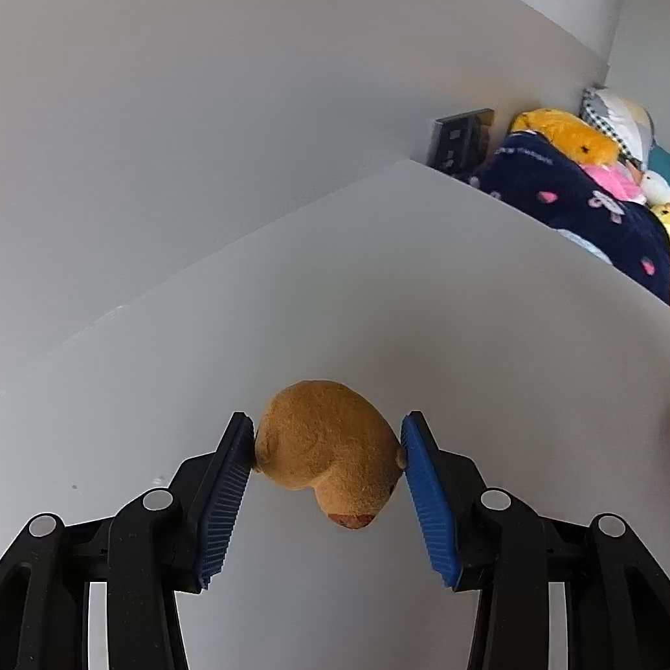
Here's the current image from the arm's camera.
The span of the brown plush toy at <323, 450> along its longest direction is 4.2 cm.
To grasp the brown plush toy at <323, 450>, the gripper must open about 3.0 cm.
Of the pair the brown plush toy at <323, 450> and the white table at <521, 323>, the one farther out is the white table.
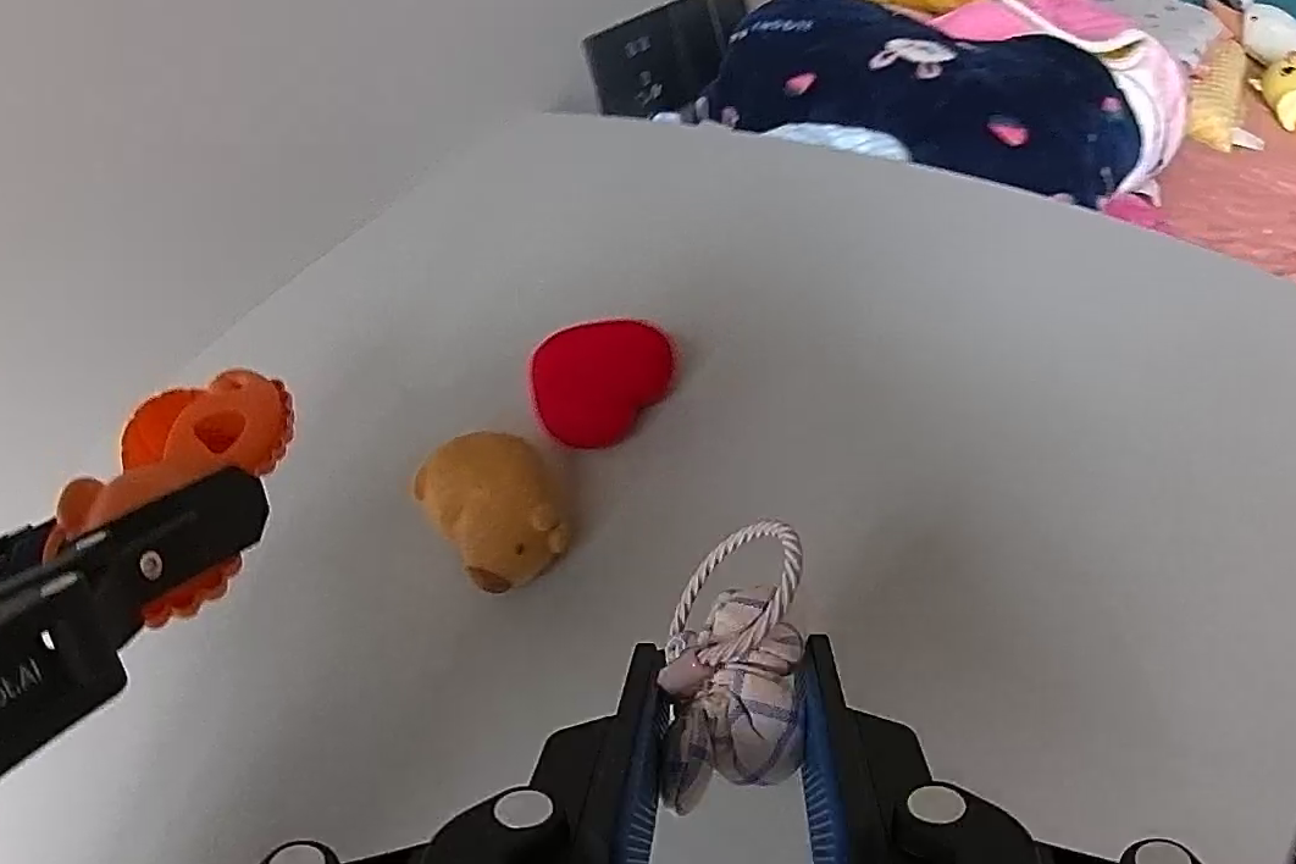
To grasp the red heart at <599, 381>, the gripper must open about 4.6 cm.
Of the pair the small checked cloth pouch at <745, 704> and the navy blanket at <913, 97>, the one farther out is the navy blanket.
